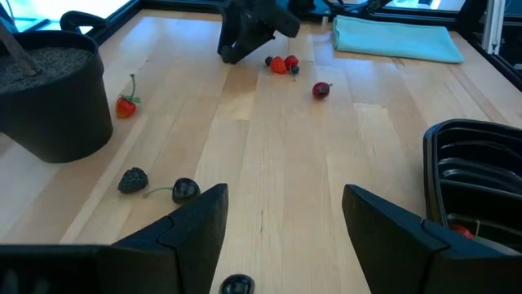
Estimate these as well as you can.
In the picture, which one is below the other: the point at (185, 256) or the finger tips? The point at (185, 256).
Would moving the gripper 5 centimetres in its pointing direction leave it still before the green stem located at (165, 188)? Yes.
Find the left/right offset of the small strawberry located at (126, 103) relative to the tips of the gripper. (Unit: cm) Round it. 18 centimetres left.
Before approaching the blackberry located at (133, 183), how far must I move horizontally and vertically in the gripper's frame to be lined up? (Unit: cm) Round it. 13 centimetres left; 6 centimetres down.
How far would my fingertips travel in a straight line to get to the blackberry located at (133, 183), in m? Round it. About 0.19 metres.
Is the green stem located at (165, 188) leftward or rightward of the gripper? Left.
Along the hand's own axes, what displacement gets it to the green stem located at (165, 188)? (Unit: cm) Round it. 11 centimetres left; 7 centimetres down; 13 centimetres forward.
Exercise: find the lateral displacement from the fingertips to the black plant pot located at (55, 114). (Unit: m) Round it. 0.19 metres left.
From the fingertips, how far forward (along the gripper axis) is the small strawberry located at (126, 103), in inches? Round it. About 9 inches.
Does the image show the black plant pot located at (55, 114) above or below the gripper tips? Above.
